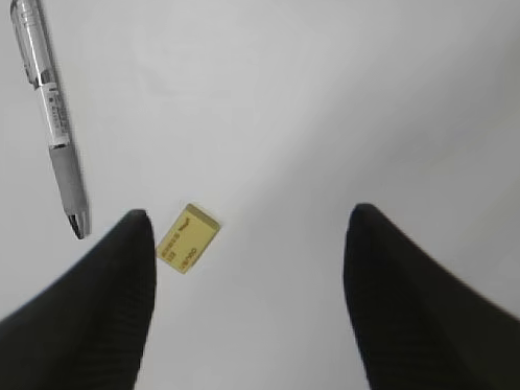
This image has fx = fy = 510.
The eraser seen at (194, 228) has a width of 2.2 cm.
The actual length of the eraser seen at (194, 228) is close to 3.5 cm.
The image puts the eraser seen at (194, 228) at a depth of 27.8 cm.
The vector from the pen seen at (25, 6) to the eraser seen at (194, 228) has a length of 14.6 cm.
